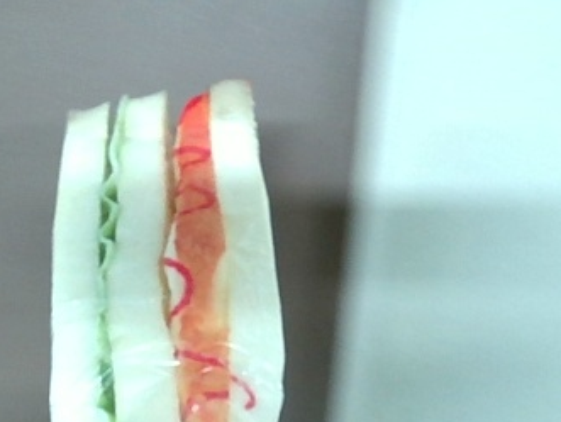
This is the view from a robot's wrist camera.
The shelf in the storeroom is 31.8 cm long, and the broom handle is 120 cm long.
**Question:** As seen in the photo, which lies farther from the camera: the point at x=227, y=375 or the point at x=331, y=63?
**Answer:** The point at x=331, y=63, by depth.

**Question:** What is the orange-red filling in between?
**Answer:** Two white slices of bread

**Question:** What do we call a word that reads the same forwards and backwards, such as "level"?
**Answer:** It is called a palindrome.

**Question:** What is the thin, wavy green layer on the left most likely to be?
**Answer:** It looks like a leaf of lettuce.

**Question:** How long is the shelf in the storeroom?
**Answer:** The shelf in the storeroom is 31.8 cm long.

**Question:** Depth check: is the sandwich seen at x=166, y=372 in front of the point seen at x=551, y=321 from the camera's point of view?
**Answer:** yes

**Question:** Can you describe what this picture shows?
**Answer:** A sandwich with white bread, a green layer and an orange-red layer sits against a grey surface, with a pale, blurry area on the right.

**Question:** How far apart, point to point, are the sandwich seen at x=166, y=372 and the point seen at x=551, y=321?
**Answer:** They're about 179 millimetres apart.

